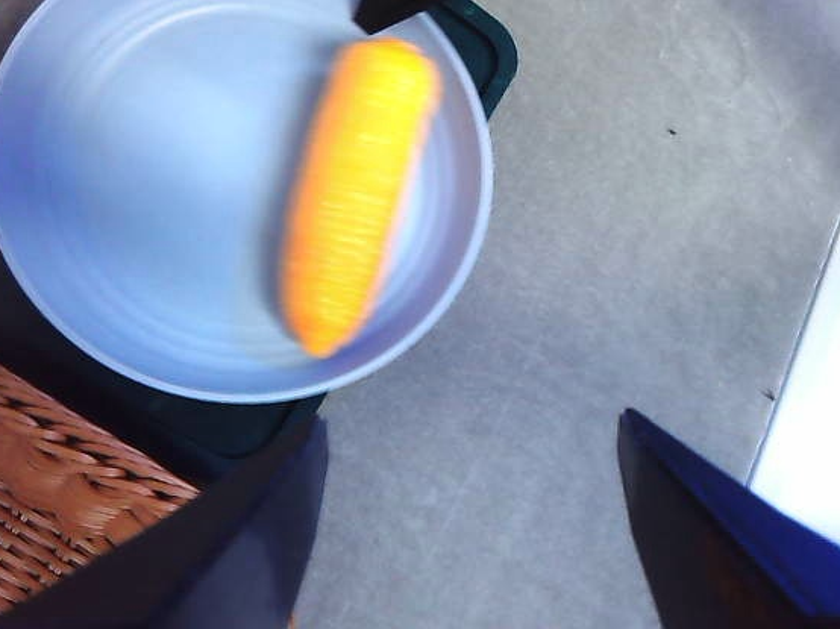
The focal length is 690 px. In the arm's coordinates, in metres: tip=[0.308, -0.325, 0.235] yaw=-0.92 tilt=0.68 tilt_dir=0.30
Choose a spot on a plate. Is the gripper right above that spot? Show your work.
Plate: pixel (117, 158)
Spot straight below the gripper: (356, 447)
Gap right in the picture ≈ -0.112 m
Gap up in the picture ≈ 0.124 m
Picture right, in the arm's axes = (cos(yaw), sin(yaw)) = (cos(-0.92), sin(-0.92)) = (0.606, -0.796)
Picture up, in the arm's axes = (-sin(yaw), cos(yaw)) = (0.796, 0.606)
Move = gap right × picture right + gap up × picture up = -0.112 × (0.606, -0.796) + 0.124 × (0.796, 0.606) = (0.031, 0.164) m
New position = tip + move = (0.308, -0.325) + (0.031, 0.164) = (0.339, -0.161) m
Distance to move = √(0.031² + 0.164²) = 0.167 m
Lined up (within 0.02 m)? 0.167 ≥ 0.02, so no
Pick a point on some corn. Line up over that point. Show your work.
Corn: pixel (354, 188)
Spot straight below the gripper: (356, 447)
Gap right in the picture ≈ -0.011 m
Gap up in the picture ≈ 0.105 m
Picture right, in the arm's axes = (cos(yaw), sin(yaw)) = (cos(-0.92), sin(-0.92)) = (0.606, -0.796)
Picture up, in the arm's axes = (-sin(yaw), cos(yaw)) = (0.796, 0.606)
Move = gap right × picture right + gap up × picture up = -0.011 × (0.606, -0.796) + 0.105 × (0.796, 0.606) = (0.077, 0.072) m
New position = tip + move = (0.308, -0.325) + (0.077, 0.072) = (0.385, -0.253) m
Distance to move = √(0.077² + 0.072²) = 0.105 m
Lined up already (within 0.02 m)? 0.105 ≥ 0.02, so no
